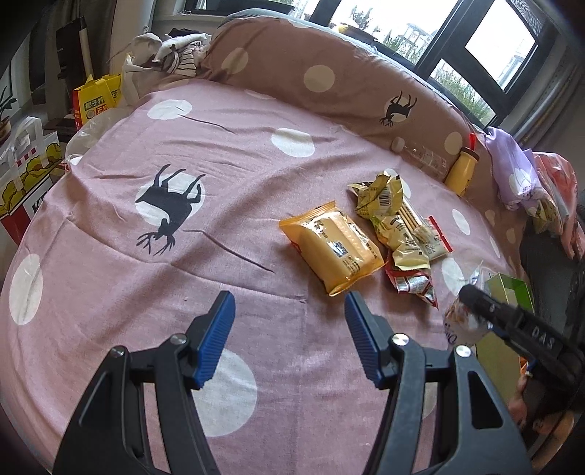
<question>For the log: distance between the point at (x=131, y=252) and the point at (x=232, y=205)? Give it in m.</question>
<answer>0.103m.</answer>
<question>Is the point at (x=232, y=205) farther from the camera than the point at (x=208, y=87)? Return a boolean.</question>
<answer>False</answer>
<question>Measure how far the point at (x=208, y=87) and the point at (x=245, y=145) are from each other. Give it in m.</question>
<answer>0.211m.</answer>
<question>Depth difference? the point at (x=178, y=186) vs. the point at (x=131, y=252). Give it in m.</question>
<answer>0.051m.</answer>
